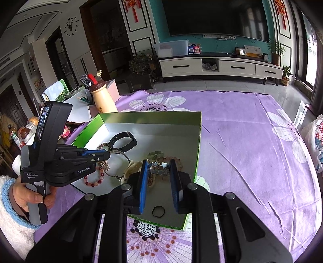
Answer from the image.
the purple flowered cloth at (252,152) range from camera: 21.4 cm
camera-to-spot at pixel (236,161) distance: 21.0 cm
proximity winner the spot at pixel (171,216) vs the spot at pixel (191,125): The spot at pixel (171,216)
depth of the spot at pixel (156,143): 29.2 cm
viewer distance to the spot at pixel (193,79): 171.7 cm
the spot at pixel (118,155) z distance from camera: 28.9 cm
